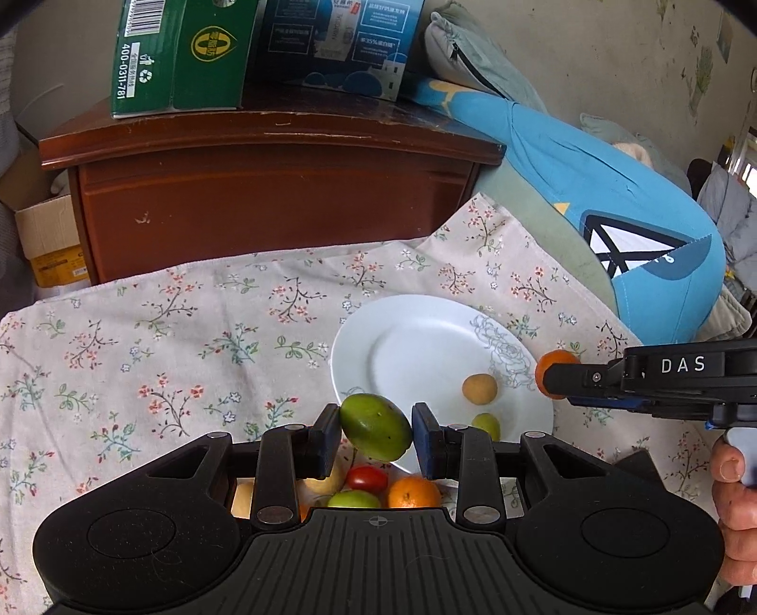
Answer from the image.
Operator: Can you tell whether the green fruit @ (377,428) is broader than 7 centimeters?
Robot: No.
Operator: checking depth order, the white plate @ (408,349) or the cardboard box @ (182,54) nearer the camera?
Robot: Looks like the cardboard box.
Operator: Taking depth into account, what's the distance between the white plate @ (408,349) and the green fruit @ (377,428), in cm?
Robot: approx 18.5 centimeters
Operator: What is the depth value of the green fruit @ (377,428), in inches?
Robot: Roughly 5.5 inches from the viewpoint.
